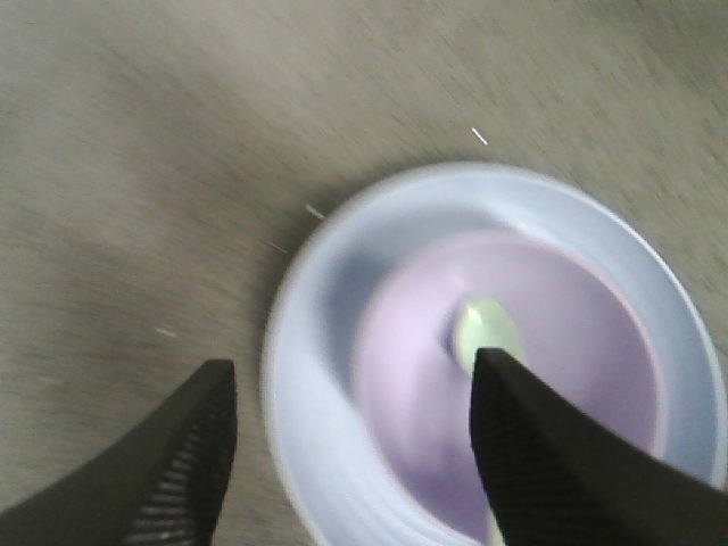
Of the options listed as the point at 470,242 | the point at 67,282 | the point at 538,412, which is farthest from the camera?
the point at 67,282

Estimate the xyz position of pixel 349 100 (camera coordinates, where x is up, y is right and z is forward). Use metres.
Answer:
(0.091, -0.002, 0.340)

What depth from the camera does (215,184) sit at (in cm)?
32.8

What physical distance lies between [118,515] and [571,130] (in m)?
0.328

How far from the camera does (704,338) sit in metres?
0.281

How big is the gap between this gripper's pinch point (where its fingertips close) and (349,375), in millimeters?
166

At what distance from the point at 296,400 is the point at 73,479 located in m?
0.207

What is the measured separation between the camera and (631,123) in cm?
33.4

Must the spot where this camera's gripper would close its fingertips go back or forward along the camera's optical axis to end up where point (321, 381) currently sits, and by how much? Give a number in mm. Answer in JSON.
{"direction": "forward", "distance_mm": 161}

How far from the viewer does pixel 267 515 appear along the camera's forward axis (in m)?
0.277

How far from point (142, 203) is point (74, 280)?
5.7cm

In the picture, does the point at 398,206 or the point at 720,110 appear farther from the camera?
the point at 720,110

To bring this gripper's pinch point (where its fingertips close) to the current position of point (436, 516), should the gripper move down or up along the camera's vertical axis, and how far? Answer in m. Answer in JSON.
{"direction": "down", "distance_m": 0.079}

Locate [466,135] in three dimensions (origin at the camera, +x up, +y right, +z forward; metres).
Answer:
(0.068, 0.068, 0.334)

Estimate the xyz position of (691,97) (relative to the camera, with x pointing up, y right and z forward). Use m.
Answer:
(0.091, 0.202, 0.337)

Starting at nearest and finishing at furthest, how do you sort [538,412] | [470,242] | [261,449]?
[538,412] < [470,242] < [261,449]

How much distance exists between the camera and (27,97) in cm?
34.6

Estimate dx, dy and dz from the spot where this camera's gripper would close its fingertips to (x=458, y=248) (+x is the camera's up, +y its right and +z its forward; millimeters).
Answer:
(31, 51, 146)

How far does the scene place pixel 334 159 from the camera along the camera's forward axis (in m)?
0.330

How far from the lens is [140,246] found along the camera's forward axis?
32.0 centimetres

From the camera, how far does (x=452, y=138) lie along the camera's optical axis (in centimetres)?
33.3

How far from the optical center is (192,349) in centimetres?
30.2

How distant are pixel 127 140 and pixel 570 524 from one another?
12.80 inches

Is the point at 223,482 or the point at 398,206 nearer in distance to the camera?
the point at 223,482

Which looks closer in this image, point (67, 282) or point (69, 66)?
point (67, 282)

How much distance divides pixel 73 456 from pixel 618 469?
0.295 meters

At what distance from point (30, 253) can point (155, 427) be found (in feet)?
0.926
